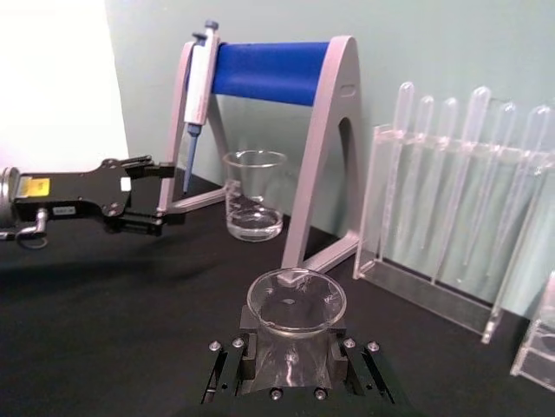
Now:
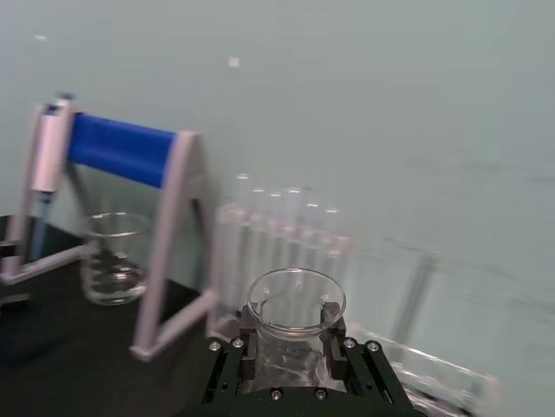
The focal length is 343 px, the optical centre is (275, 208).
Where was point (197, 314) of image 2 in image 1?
[339, 254]
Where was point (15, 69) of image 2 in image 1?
[164, 25]
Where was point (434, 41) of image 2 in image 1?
out of view
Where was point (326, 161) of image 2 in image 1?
[522, 57]
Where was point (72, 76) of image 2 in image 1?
[213, 20]
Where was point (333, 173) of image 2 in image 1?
[533, 72]
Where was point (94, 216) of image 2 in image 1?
[233, 153]
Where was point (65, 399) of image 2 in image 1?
[219, 315]
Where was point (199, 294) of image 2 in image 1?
[339, 238]
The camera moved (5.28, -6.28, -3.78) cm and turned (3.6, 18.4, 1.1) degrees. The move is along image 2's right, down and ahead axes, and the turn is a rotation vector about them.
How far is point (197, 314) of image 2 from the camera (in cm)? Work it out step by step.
In image 1: (339, 254)
Lens distortion: small
Without the rotation = (339, 254) rotated by (-3.6, -18.4, -1.1) degrees = (229, 276)
Parallax in y = 276 - 314 = -38 px
Pixels from centre = 276 - 208 = 68 px
Depth = (focal length * move down - pixels from centre * move ahead) / parallax = (343 * (-6.28) - 68 * (-3.78)) / (-38) = (-2154.04 - (-257.04)) / (-38) = -1897 / (-38) = 49.9 cm
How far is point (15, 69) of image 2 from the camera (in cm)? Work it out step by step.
In image 1: (164, 25)
Lens distortion: small
Without the rotation = (164, 25) rotated by (-3.6, -18.4, -1.1) degrees = (25, 26)
Parallax in y = 26 - 69 = -43 px
Pixels from centre = 26 - 208 = -182 px
Depth = (focal length * move down - pixels from centre * move ahead) / parallax = (343 * (-6.28) - (-182) * (-3.78)) / (-43) = (-2154.04 - 687.96) / (-43) = -2842 / (-43) = 66.1 cm
